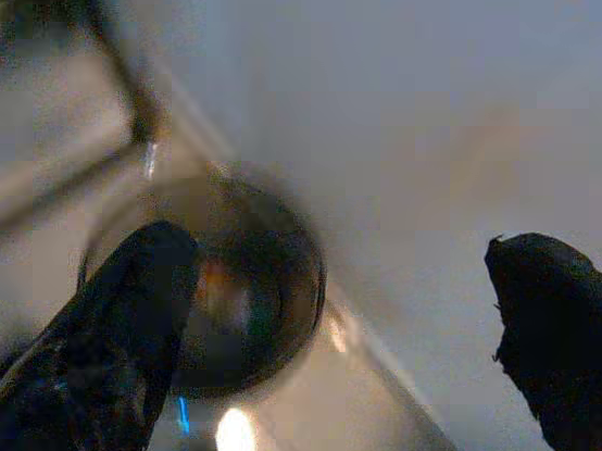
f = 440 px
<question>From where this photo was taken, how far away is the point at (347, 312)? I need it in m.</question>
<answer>0.644 m</answer>
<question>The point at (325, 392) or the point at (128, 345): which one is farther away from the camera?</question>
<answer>the point at (325, 392)</answer>
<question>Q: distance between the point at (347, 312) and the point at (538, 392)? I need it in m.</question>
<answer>0.571 m</answer>
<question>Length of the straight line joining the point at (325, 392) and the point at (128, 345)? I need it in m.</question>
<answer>0.685 m</answer>
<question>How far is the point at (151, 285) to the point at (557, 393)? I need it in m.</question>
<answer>0.073 m</answer>
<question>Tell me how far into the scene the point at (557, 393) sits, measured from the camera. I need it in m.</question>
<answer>0.076 m</answer>
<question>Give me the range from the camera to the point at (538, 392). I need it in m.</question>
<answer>0.081 m</answer>
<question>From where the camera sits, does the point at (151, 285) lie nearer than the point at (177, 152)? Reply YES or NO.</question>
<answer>YES</answer>
